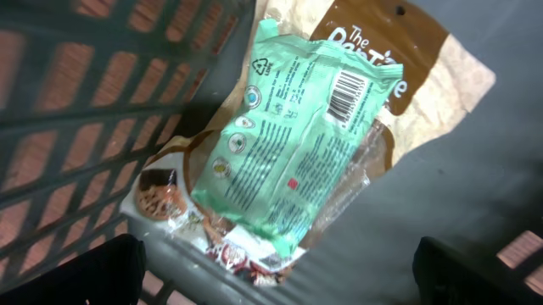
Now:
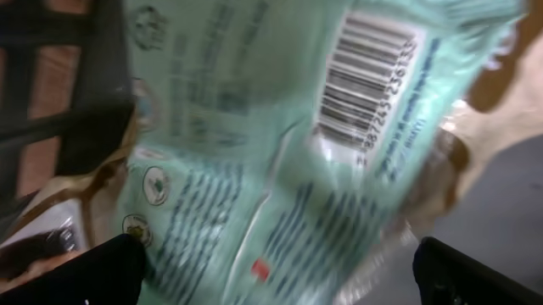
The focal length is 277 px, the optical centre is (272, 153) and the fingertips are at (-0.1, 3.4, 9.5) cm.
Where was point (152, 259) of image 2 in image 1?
[228, 184]
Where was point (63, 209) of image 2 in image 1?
[172, 157]
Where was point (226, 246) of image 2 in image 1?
[274, 174]
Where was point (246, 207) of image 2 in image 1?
[288, 151]
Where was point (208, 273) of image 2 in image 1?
[261, 190]
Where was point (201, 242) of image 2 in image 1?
[259, 173]
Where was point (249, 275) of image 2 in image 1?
[285, 187]
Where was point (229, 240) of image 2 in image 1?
[276, 170]
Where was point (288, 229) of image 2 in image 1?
[310, 159]
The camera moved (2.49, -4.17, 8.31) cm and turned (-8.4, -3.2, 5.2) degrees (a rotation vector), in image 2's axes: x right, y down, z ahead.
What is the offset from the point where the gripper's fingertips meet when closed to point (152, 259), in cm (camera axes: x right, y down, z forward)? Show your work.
Same point in image 1: (228, 184)
Lens distortion: small
With the camera's turn undone = (228, 184) rotated by (8.4, 3.2, -5.2) degrees = (245, 146)
Parallax in y = 146 - 259 = -113 px
Pixels from centre = 146 - 153 = -7 px
Depth = (focal length · move down - pixels from centre · move ahead) / parallax = (277 · (-4.17) - (-7) · 8.31) / (-113) = (-1155.09 - (-58.17)) / (-113) = -1096.92 / (-113) = 9.7 cm
Right of the camera = (x - centre x) · depth / focal length = (152 - 272) · 9.7 / 277 = -4.2 cm
Down from the camera = (y - centre y) · depth / focal length = (259 - 153) · 9.7 / 277 = 3.7 cm
Offset = (right, down, depth) - fingertips = (-4.2, 3.7, 9.7) - (-0.1, 3.4, 9.5) = (-4.1, 0.3, 0.2) cm
Would the fingertips close on that exact spot? maybe
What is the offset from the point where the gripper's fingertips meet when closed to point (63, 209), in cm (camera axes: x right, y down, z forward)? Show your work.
Same point in image 1: (172, 157)
Lens distortion: small
With the camera's turn undone = (172, 157) rotated by (8.4, 3.2, -5.2) degrees = (188, 125)
Parallax in x = 188 - 63 = 125 px
Pixels from centre = 188 - 272 = -84 px
Depth = (focal length · move right - pixels from centre · move ahead) / parallax = (277 · 2.49 - (-84) · 8.31) / 125 = (689.73 - (-698.04)) / 125 = 1387.77 / 125 = 11.1 cm
Right of the camera = (x - centre x) · depth / focal length = (63 - 272) · 11.1 / 277 = -8.4 cm
Down from the camera = (y - centre y) · depth / focal length = (209 - 153) · 11.1 / 277 = 2.2 cm
Offset = (right, down, depth) - fingertips = (-8.4, 2.2, 11.1) - (-0.1, 3.4, 9.5) = (-8.3, -1.2, 1.6) cm
Would the fingertips close on that exact spot? no
